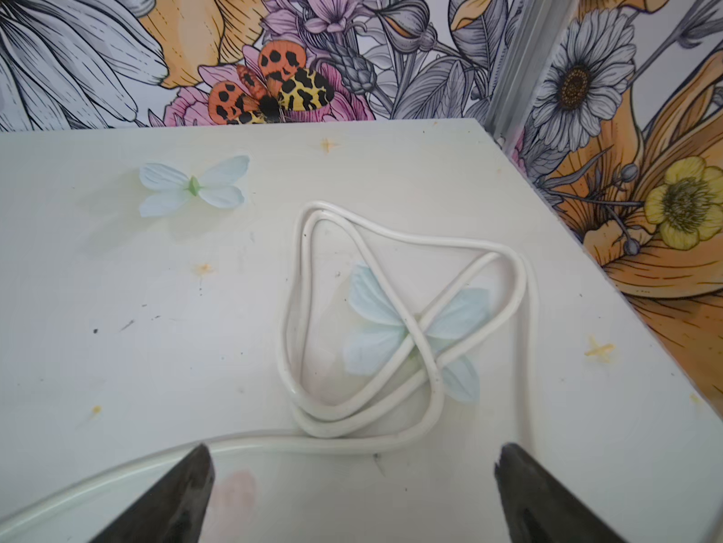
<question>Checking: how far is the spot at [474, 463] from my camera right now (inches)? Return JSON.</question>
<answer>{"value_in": 6.1}</answer>
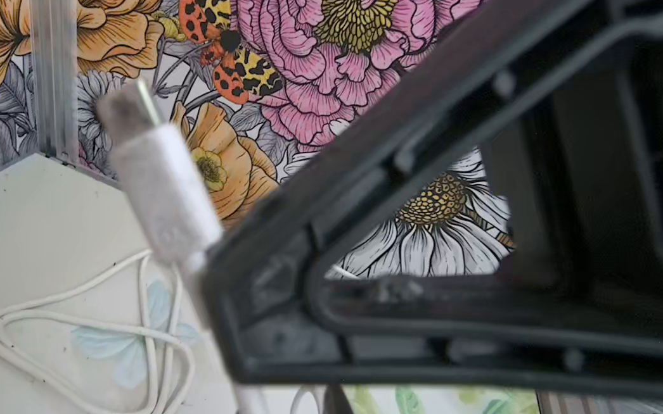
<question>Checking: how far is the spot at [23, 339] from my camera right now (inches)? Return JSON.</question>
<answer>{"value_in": 14.9}</answer>
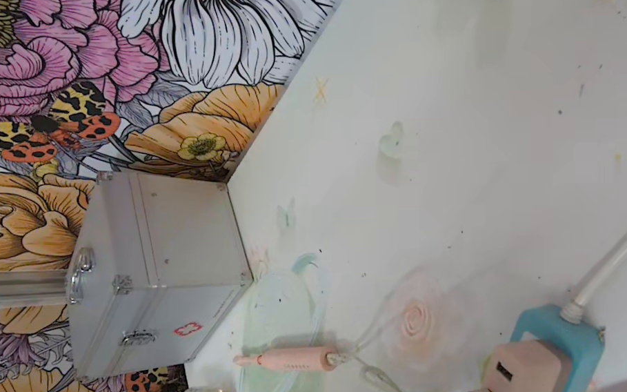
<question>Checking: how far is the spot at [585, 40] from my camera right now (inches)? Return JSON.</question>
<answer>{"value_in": 11.5}</answer>
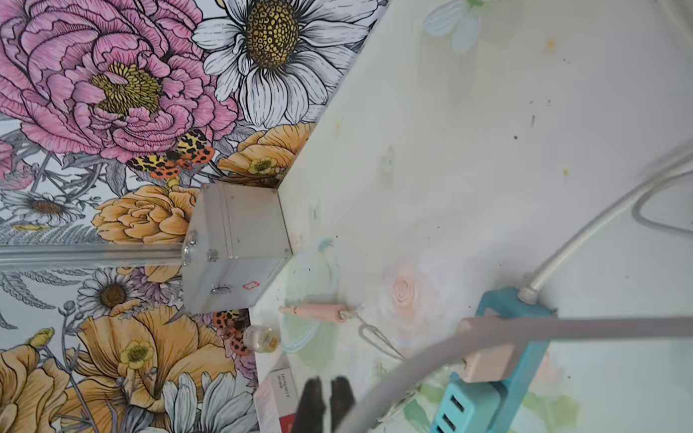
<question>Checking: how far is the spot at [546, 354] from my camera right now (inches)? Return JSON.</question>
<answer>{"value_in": 11.5}</answer>
